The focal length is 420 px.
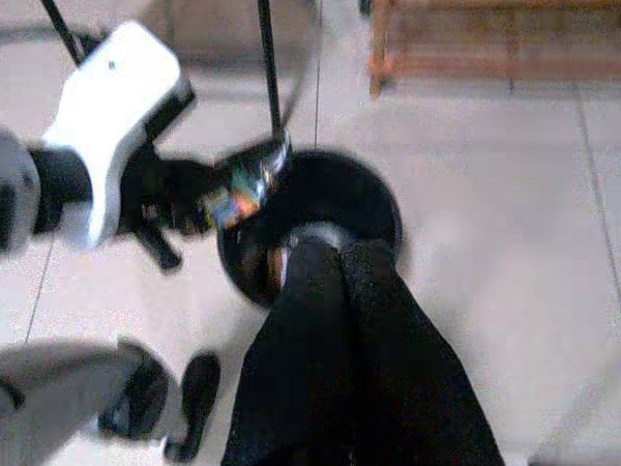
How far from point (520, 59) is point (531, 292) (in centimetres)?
48.5

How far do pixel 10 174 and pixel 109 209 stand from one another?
0.043m

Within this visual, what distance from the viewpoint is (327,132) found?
88.2 centimetres

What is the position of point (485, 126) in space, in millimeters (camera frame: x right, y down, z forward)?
(361, -219, 861)

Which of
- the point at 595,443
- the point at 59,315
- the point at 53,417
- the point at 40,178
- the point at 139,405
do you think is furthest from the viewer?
the point at 59,315

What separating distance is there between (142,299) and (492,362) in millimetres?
641

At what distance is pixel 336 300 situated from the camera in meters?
0.073

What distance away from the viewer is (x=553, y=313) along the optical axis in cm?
73.9

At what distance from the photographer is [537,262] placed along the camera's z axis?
30.35 inches

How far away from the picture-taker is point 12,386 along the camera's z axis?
0.961ft

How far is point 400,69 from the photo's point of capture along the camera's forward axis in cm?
85.8

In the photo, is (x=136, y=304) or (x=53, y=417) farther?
(x=136, y=304)

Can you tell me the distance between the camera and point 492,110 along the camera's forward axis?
2.852 ft

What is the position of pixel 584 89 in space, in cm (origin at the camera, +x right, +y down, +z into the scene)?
(56.8, -29.8, 86.6)

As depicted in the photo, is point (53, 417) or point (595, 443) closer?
point (53, 417)

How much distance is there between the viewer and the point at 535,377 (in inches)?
27.89

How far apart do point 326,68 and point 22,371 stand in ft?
2.652

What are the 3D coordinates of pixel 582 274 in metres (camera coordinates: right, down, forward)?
(0.487, 0.075, 0.757)

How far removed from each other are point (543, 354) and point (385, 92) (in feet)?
1.928

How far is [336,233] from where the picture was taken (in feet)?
2.557

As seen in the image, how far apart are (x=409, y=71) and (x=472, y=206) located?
30.9cm

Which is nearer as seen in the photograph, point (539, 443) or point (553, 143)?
point (539, 443)

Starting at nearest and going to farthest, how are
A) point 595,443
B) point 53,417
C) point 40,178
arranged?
point 40,178, point 53,417, point 595,443
